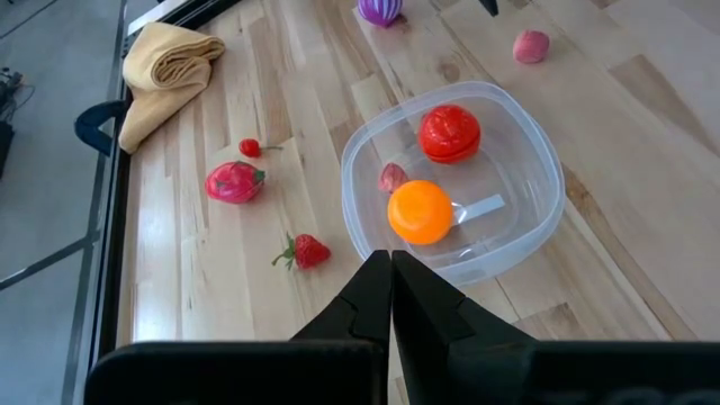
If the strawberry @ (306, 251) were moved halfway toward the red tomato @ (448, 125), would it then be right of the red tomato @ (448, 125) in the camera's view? No.
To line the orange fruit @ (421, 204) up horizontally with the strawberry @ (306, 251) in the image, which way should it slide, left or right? Left.
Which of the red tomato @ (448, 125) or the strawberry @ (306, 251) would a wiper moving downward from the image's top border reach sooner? The red tomato.
